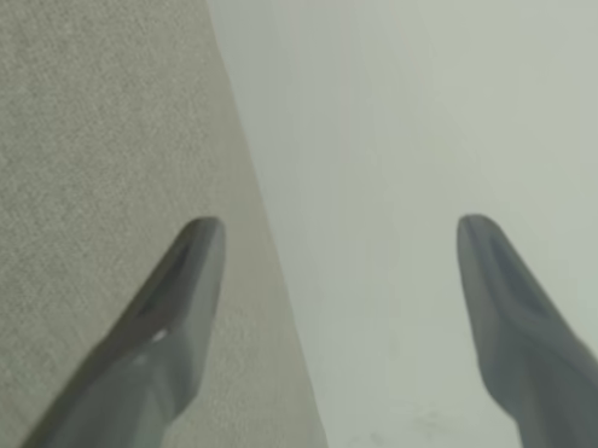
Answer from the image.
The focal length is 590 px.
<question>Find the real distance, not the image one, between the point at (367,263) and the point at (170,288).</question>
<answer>689 mm</answer>
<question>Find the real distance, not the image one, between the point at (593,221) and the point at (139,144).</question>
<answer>586 mm</answer>
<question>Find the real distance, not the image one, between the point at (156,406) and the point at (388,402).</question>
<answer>890 mm</answer>
